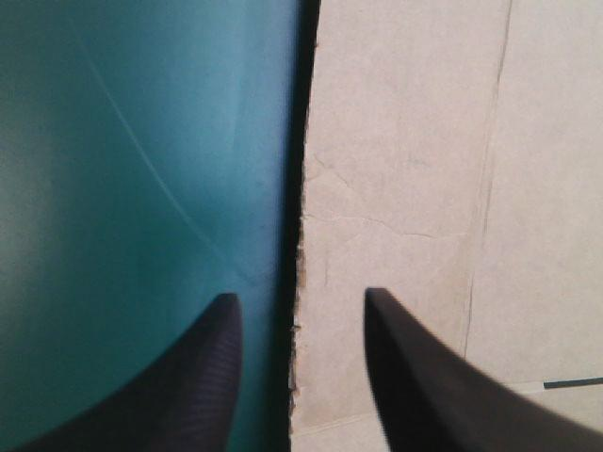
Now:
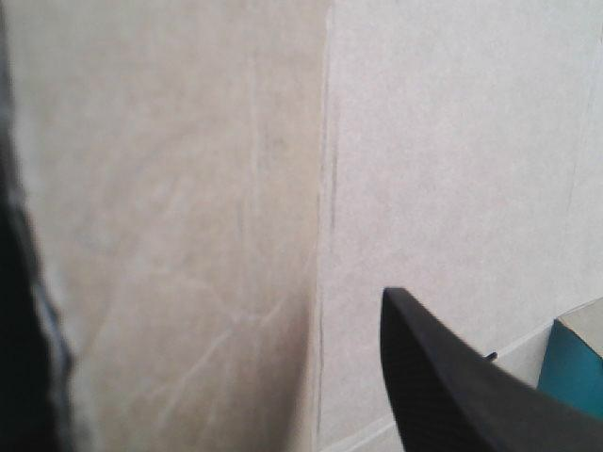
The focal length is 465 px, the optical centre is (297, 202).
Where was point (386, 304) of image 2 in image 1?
on the gripper
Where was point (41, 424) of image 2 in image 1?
on the gripper
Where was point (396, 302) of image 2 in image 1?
on the gripper
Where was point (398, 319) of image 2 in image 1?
on the gripper
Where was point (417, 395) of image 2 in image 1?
on the gripper
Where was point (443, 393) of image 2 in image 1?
on the gripper
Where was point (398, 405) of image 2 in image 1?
on the gripper
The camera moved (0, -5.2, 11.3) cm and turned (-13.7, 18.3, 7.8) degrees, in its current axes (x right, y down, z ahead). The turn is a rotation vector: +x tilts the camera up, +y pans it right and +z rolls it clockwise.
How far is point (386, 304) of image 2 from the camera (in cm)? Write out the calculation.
Match in image 1: it moves with the camera, so can't triangulate
Estimated depth ≈ 11.0 cm
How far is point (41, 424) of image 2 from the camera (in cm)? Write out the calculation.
Match in image 1: it moves with the camera, so can't triangulate
Estimated depth ≈ 7.3 cm
